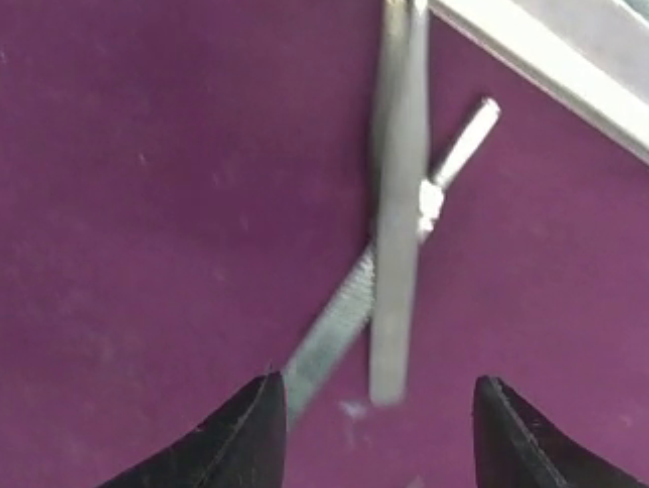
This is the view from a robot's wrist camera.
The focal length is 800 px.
nearest pick (the point at (x=13, y=317), the point at (x=305, y=464)) - the point at (x=13, y=317)
camera depth of the point at (x=297, y=273) - 194 mm
the point at (x=77, y=363) distance to camera - 202 mm
distance from camera to the point at (x=333, y=368) - 209 mm
depth to the point at (x=593, y=361) - 215 mm
the point at (x=5, y=376) depth (from camera) - 202 mm
